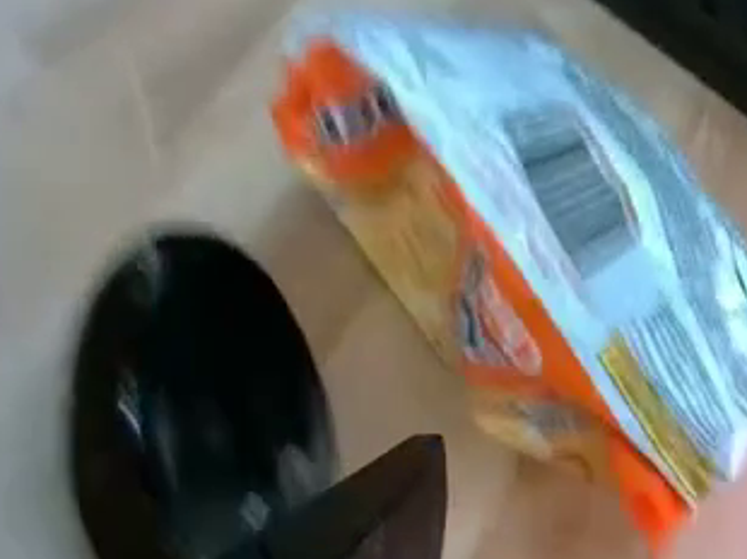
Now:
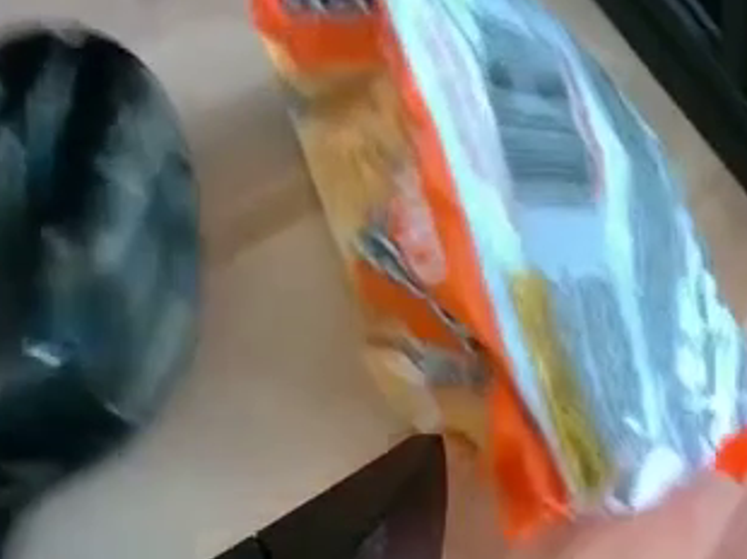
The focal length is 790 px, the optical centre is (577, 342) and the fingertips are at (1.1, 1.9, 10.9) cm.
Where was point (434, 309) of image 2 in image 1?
[541, 388]
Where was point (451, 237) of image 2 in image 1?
[542, 332]
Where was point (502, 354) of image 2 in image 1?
[609, 416]
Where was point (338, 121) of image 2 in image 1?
[386, 214]
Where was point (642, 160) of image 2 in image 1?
[658, 171]
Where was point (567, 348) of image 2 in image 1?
[654, 388]
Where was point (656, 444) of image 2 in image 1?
[736, 424]
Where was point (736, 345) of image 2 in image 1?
out of view
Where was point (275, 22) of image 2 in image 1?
[310, 154]
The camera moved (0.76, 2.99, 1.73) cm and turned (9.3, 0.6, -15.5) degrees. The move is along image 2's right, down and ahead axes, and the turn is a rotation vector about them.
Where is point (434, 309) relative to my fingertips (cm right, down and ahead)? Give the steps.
Match in image 1: (541, 388)
Lens distortion: small
Corrected for the turn = (541, 388) rotated by (-9.3, -0.6, 15.5) degrees = (503, 505)
Shift in y = 505 - 309 = 196 px
Pixels from centre = 505 - 342 = 163 px
Depth = (focal length * move down - pixels from centre * move ahead) / shift = (790 * 2.99 - 163 * 1.73) / 196 = (2362.1 - 281.99) / 196 = 2080.11 / 196 = 10.6 cm
Right of the camera = (x - centre x) * depth / focal length = (434 - 577) * 10.6 / 790 = -1.9 cm
Down from the camera = (y - centre y) * depth / focal length = (309 - 342) * 10.6 / 790 = -0.4 cm
From the fingertips = (right, down, depth) - fingertips = (-1.9, -0.4, 10.6) - (1.1, 1.9, 10.9) = (-3.0, -2.3, -0.3) cm
Between the fingers? no
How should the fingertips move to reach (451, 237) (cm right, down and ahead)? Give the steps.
Match in image 1: (542, 332)
Lens distortion: small
Corrected for the turn = (542, 332) rotated by (-9.3, -0.6, 15.5) degrees = (520, 449)
Shift in y = 449 - 237 = 212 px
Pixels from centre = 449 - 342 = 107 px
Depth = (focal length * move down - pixels from centre * move ahead) / shift = (790 * 2.99 - 107 * 1.73) / 212 = (2362.1 - 185.11) / 212 = 2176.99 / 212 = 10.3 cm
Right of the camera = (x - centre x) * depth / focal length = (451 - 577) * 10.3 / 790 = -1.6 cm
Down from the camera = (y - centre y) * depth / focal length = (237 - 342) * 10.3 / 790 = -1.4 cm
From the fingertips = (right, down, depth) - fingertips = (-1.6, -1.4, 10.3) - (1.1, 1.9, 10.9) = (-2.7, -3.3, -0.6) cm
Between the fingers? no
